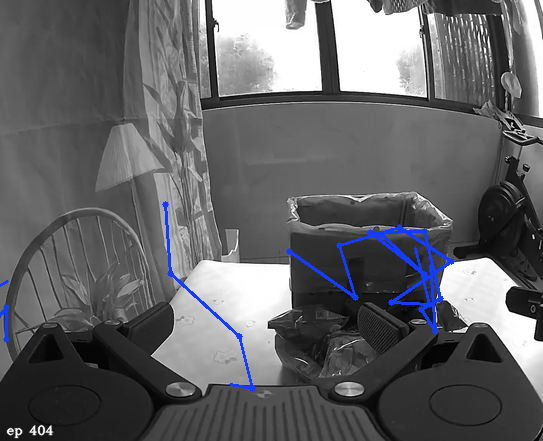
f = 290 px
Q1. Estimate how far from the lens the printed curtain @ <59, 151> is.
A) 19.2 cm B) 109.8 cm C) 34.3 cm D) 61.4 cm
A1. C

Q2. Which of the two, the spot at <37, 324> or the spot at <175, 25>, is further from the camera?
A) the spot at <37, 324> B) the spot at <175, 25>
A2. B

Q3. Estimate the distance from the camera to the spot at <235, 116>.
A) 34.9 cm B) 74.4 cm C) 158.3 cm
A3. C

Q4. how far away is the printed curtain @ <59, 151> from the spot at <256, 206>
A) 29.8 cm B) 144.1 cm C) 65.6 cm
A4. B

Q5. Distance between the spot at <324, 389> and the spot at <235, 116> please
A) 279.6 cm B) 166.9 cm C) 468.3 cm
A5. B

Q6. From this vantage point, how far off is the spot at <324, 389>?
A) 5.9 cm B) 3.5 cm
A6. A

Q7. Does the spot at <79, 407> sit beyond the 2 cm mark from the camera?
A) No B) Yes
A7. B

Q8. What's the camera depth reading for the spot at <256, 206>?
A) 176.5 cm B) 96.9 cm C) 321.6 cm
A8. A

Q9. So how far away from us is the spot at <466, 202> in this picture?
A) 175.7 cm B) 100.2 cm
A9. A

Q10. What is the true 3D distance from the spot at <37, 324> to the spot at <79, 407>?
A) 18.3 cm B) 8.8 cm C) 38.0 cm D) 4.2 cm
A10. C

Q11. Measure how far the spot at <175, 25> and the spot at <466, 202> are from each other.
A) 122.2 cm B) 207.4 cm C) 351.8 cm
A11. B

